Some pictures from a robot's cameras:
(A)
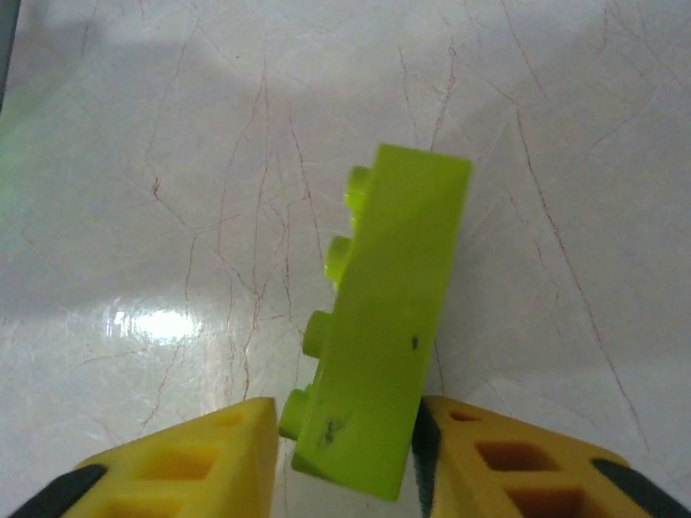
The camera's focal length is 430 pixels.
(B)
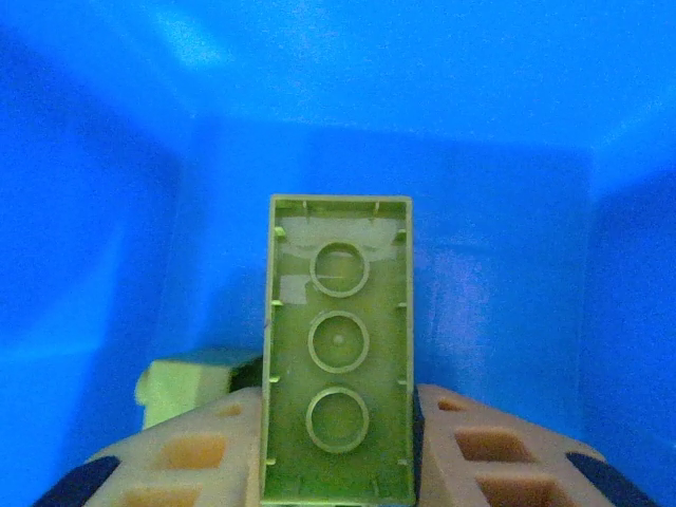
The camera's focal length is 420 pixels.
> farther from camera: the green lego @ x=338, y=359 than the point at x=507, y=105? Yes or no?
No
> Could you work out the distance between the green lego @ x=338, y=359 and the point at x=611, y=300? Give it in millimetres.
76
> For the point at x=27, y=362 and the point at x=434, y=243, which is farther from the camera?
point at x=434, y=243
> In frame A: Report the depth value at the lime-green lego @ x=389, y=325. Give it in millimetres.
80
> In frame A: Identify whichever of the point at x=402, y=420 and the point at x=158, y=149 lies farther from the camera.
point at x=158, y=149
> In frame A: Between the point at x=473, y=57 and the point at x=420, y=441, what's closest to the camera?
point at x=420, y=441
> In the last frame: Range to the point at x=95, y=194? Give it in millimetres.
97
